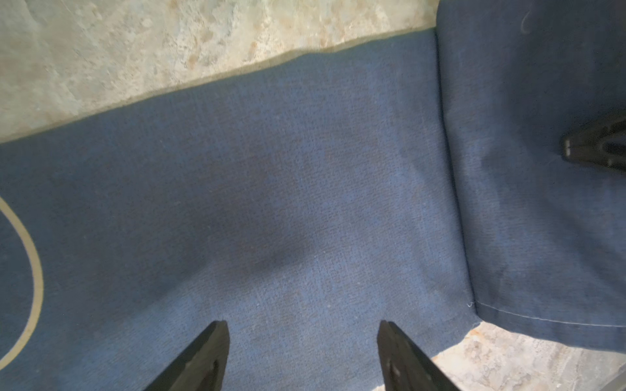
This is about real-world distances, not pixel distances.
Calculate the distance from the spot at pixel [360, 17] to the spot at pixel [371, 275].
around 17.1 cm
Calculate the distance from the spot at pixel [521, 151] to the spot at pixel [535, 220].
around 4.1 cm
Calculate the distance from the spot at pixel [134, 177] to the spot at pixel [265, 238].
around 8.6 cm
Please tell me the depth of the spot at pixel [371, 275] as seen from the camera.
around 16.3 cm
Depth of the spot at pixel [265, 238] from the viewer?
around 14.8 cm
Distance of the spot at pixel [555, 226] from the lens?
around 13.1 cm
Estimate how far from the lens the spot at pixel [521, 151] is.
around 13.6 cm
